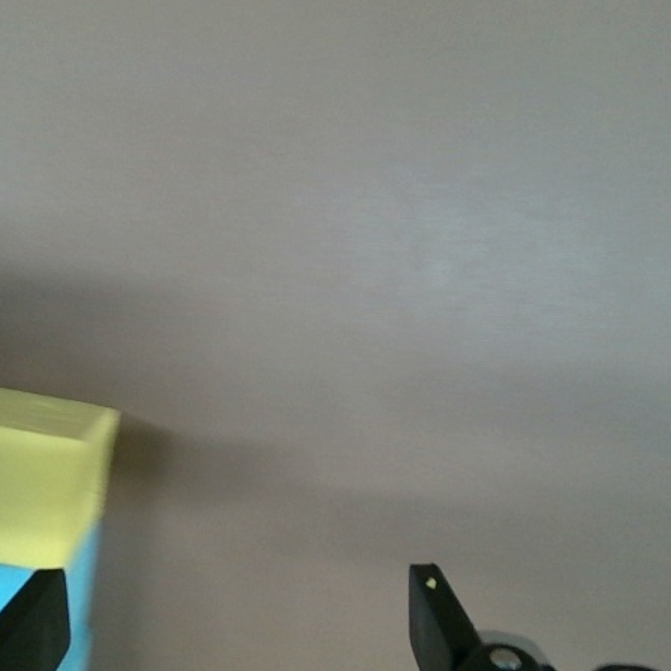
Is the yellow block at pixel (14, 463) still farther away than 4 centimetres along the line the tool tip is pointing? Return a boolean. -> true
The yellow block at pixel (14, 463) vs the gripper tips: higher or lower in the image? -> higher
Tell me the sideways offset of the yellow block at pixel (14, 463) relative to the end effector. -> left 93 millimetres
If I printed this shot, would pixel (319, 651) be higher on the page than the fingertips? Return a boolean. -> false
